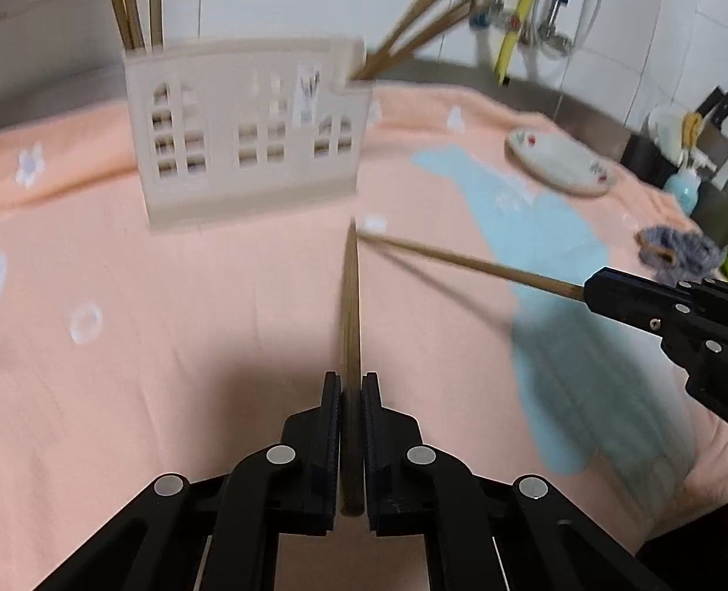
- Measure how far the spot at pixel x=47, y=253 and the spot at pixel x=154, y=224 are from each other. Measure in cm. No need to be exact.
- Roughly 10 centimetres.
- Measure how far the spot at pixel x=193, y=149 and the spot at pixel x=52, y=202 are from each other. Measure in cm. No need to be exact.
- Roughly 20 centimetres.
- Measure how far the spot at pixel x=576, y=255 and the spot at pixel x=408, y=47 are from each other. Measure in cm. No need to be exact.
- Roughly 25 centimetres.
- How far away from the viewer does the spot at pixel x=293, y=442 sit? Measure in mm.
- About 88 millimetres from the camera.
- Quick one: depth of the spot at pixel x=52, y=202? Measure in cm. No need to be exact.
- Around 26 centimetres.
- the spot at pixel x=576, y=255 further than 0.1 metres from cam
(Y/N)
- Y.
